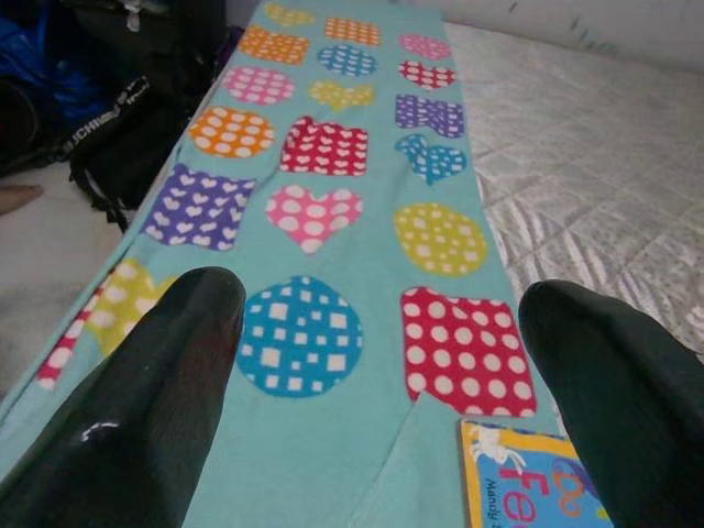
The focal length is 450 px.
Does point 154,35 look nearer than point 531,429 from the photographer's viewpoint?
No

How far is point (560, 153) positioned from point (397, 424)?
674 mm

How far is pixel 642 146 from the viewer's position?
37.12 inches

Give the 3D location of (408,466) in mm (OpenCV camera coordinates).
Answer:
(45, 176, 385)

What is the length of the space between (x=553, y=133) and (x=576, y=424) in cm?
95.6

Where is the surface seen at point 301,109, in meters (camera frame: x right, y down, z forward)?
(-0.096, -0.271, 0.781)

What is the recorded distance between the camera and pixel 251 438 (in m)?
0.385

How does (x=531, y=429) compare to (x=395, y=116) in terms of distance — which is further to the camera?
(x=395, y=116)

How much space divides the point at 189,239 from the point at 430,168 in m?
0.394

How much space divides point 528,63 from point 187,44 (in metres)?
0.866

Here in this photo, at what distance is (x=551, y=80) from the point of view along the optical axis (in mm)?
1122

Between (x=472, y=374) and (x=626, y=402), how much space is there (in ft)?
1.387

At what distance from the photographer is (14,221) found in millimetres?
1017

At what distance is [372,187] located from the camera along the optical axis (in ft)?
2.158

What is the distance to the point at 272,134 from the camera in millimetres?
713

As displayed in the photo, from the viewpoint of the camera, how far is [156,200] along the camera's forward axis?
0.560 metres

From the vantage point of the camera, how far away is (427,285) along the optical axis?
21.37 inches

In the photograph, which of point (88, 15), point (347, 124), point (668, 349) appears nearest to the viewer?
point (668, 349)

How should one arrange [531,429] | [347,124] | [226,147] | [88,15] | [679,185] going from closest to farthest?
[531,429]
[226,147]
[347,124]
[679,185]
[88,15]

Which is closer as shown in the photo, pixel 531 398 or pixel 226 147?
pixel 531 398

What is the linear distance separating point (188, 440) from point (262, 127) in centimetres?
70.8

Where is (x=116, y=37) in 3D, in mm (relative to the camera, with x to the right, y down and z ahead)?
(-560, -527, 1031)

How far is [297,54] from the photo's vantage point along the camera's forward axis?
92.5 centimetres
